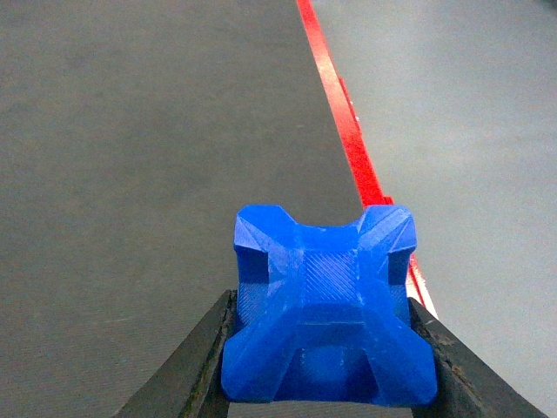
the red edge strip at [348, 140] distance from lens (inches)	19.1
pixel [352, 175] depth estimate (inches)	17.5
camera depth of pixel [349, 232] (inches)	3.1
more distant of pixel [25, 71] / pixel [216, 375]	pixel [25, 71]
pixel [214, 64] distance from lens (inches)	24.7
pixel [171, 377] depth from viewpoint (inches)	2.6
